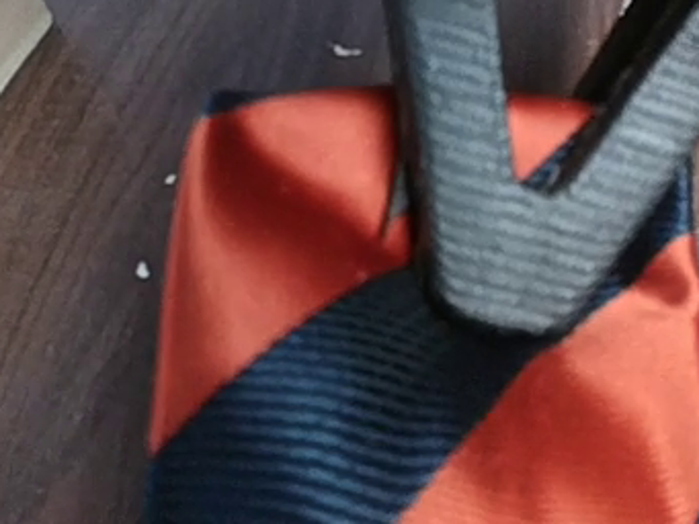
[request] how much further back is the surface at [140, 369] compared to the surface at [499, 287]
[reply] 0.057 m behind.
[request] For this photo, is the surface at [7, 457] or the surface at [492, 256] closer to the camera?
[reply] Closer: the surface at [492, 256]
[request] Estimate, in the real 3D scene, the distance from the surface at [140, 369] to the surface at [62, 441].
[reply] Estimated: 0.021 m.
